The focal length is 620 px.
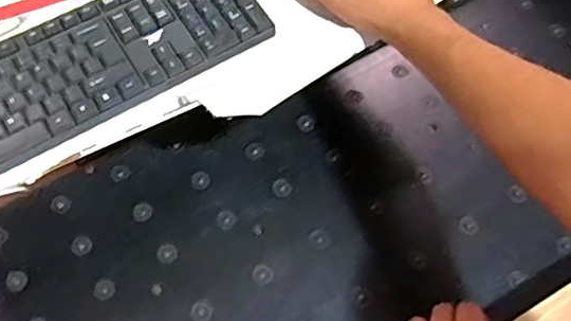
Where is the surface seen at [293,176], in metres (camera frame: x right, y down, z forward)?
(0.009, 0.018, 0.718)

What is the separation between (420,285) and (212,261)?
221 millimetres

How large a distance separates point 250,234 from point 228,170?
83 millimetres

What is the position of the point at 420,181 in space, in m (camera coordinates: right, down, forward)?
(0.153, 0.024, 0.715)

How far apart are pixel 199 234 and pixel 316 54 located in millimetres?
233

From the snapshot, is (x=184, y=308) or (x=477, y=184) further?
(x=477, y=184)

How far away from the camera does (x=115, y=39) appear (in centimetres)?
58.9

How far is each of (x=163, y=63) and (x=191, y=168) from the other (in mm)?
164

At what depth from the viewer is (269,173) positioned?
0.720 m

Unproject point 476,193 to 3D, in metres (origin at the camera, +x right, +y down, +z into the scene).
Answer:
(0.213, 0.036, 0.704)

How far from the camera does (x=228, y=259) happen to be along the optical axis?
0.666m

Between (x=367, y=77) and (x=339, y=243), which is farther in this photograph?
(x=367, y=77)

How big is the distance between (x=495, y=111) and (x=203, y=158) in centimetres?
34.4

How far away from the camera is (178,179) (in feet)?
2.313

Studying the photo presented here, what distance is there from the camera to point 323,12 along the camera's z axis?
0.636 m

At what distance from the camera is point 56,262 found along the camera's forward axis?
2.157 ft

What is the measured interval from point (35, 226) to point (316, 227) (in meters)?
0.311

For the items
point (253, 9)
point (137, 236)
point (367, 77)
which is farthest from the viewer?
point (367, 77)

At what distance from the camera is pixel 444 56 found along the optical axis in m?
0.547

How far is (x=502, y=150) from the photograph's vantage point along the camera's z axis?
0.496 m

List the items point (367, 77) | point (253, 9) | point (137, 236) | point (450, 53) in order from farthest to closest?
1. point (367, 77)
2. point (137, 236)
3. point (253, 9)
4. point (450, 53)

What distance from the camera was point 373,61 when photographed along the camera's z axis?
0.806 meters

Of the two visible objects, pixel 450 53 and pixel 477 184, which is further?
pixel 477 184
